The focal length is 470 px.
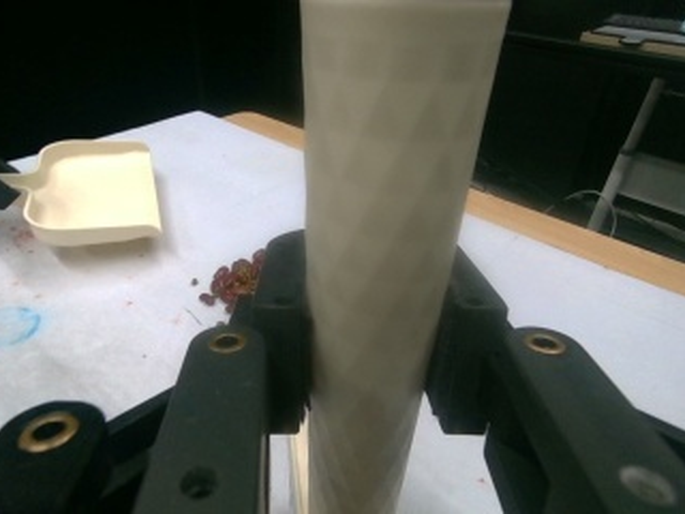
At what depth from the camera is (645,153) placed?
1.47 meters

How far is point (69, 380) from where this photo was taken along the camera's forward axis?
0.929 ft

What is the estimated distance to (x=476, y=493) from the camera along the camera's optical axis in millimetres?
247

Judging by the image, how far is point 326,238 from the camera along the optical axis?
0.07m

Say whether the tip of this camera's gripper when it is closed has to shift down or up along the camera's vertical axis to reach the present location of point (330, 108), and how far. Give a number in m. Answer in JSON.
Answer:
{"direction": "up", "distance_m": 0.025}

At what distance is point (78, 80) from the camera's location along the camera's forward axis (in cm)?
114.4

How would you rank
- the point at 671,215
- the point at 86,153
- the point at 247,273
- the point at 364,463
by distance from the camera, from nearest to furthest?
the point at 364,463 < the point at 247,273 < the point at 86,153 < the point at 671,215

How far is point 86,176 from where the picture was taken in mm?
459

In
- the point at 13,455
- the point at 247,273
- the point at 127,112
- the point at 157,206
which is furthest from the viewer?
the point at 127,112

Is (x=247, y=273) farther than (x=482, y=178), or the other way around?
(x=482, y=178)

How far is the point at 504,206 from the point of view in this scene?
547mm

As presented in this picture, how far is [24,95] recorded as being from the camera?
106.2 cm

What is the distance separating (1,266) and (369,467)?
401mm

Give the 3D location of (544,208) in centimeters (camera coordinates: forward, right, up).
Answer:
(181.5, 77.2, 18.5)

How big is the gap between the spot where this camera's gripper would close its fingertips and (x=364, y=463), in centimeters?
4.0

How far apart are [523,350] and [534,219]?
494 mm

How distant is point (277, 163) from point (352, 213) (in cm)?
52.0

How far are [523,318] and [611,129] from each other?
1.46 m

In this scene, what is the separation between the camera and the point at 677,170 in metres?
1.44

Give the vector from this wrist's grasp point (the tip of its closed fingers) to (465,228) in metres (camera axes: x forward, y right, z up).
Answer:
(0.354, 0.118, 0.035)

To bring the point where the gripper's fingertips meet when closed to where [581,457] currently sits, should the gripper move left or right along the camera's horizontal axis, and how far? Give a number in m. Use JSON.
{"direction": "right", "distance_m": 0.022}

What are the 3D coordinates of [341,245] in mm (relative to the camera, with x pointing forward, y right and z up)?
(68, 0, 2)

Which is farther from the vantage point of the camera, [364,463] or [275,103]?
[275,103]

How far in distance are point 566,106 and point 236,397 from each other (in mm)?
1860

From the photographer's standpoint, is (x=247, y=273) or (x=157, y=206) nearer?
(x=247, y=273)

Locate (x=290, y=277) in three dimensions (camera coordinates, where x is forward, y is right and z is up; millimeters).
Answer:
(86, -10, -4)
